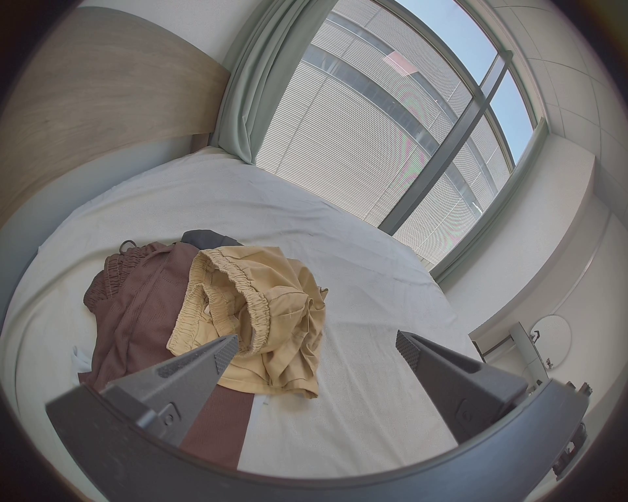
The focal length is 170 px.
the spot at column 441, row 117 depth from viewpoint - 38.2 inches
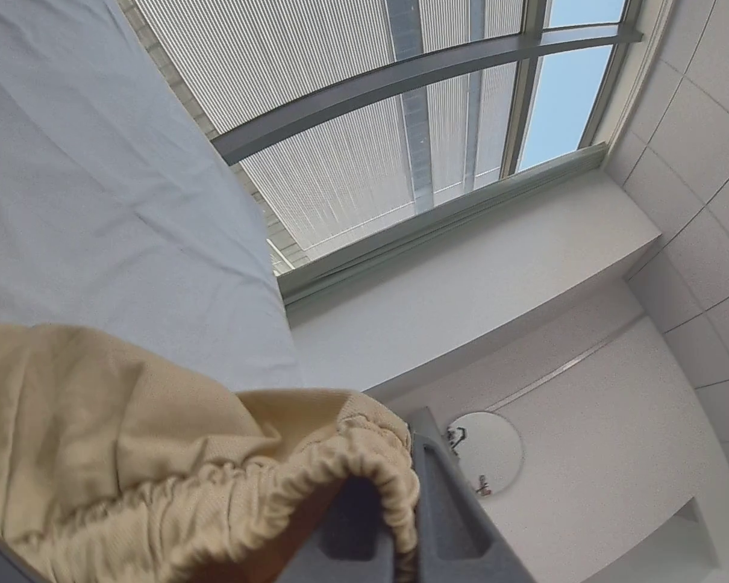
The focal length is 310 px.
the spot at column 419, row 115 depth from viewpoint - 56.7 inches
